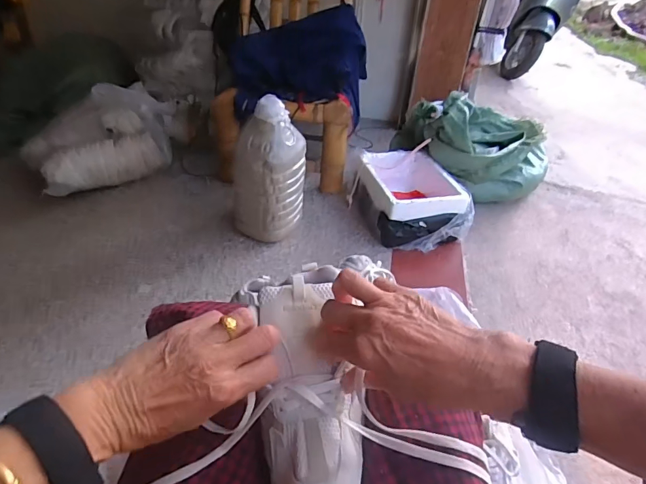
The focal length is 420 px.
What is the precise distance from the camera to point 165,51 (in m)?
1.572

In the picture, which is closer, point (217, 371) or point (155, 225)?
point (217, 371)

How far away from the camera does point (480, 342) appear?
0.946 ft

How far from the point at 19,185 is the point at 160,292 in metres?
0.798

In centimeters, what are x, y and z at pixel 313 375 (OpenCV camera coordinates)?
(-0.9, 11.5, 36.3)

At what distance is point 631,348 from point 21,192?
1.896 meters

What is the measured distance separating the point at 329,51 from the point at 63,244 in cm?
104.8

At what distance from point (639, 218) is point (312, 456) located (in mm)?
1801

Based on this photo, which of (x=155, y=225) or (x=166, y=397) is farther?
(x=155, y=225)

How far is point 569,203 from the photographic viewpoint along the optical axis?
1.633 metres

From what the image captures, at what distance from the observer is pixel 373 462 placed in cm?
35.8

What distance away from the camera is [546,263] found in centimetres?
132.9

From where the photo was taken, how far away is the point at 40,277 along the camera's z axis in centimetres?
111.0

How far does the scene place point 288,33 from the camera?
147.5cm

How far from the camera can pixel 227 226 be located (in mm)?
1302

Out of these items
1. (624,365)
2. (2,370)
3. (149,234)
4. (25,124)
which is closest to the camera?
(2,370)

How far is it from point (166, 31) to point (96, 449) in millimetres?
1653

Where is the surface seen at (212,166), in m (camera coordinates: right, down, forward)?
(-0.412, -0.281, 1.561)

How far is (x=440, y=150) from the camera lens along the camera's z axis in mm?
1386

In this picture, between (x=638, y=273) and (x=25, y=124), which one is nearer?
(x=638, y=273)

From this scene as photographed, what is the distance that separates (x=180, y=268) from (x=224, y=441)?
87.4cm

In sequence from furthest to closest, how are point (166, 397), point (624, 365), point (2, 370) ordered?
1. point (624, 365)
2. point (2, 370)
3. point (166, 397)

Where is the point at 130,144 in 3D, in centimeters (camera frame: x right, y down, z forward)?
(-63.4, -32.0, 138.3)
